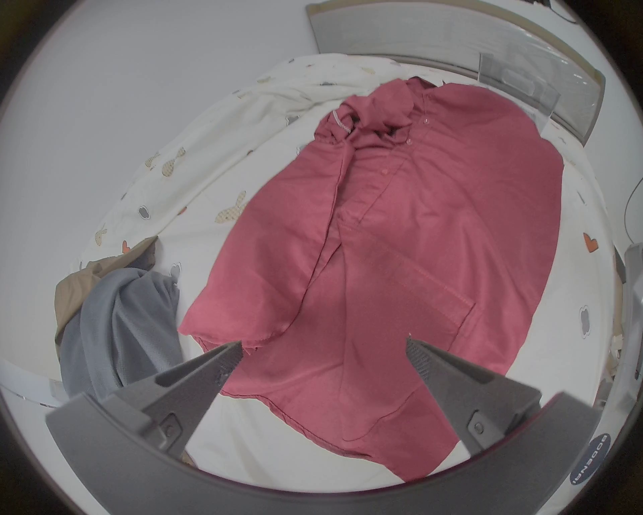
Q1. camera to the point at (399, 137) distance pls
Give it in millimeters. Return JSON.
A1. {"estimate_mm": 227}

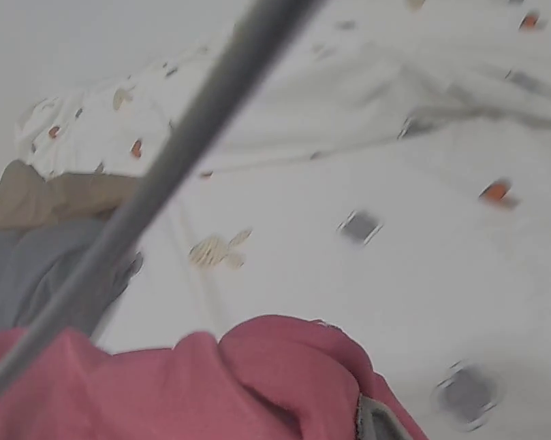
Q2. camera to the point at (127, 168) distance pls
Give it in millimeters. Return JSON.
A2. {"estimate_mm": 755}

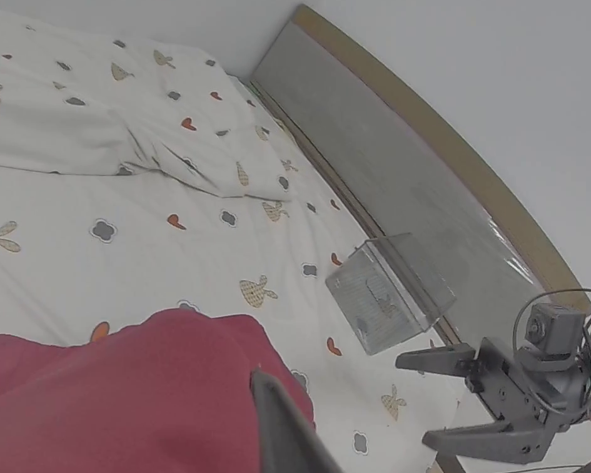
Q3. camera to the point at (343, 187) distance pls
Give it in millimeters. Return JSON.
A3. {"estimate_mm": 1170}

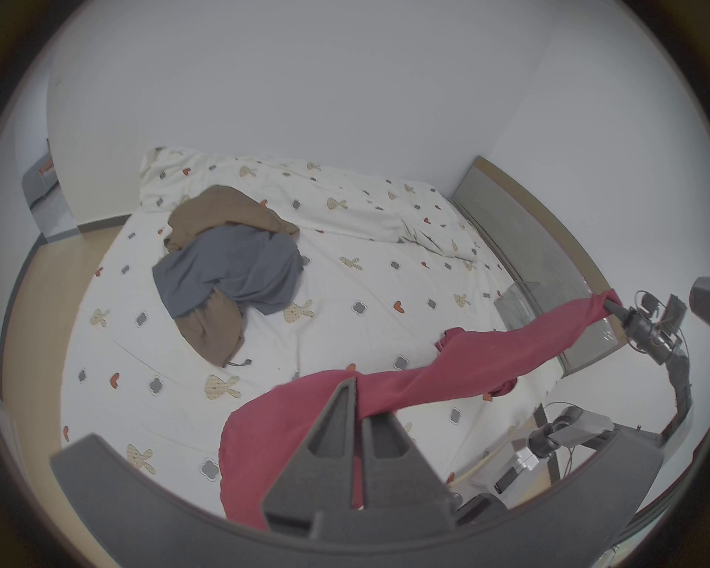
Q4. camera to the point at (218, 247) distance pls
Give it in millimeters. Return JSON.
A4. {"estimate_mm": 360}

